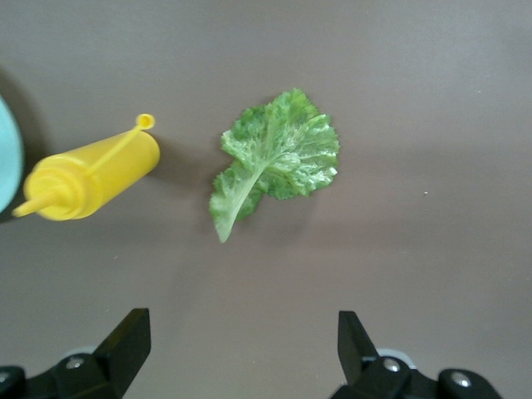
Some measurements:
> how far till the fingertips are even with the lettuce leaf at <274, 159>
7.3 in
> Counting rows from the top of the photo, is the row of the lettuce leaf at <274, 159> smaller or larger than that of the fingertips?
Smaller
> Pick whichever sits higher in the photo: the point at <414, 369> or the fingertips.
The fingertips
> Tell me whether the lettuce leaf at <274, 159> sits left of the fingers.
No
